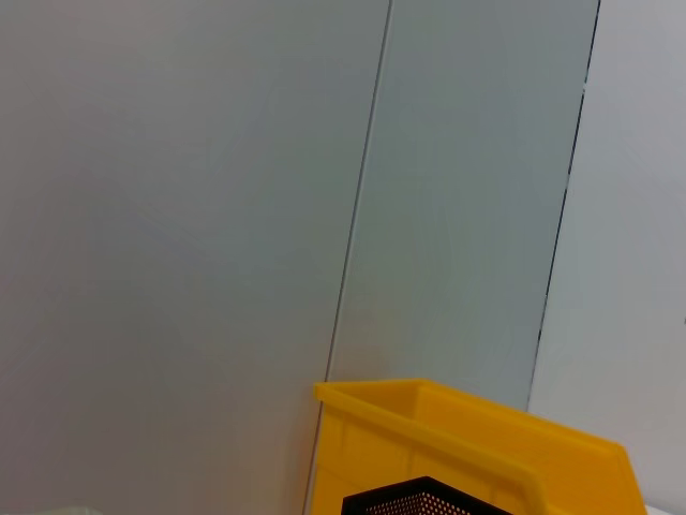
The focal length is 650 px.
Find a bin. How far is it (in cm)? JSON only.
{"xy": [473, 429], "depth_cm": 54.6}
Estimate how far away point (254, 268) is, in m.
0.460
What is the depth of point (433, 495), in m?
0.367
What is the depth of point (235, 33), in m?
0.423
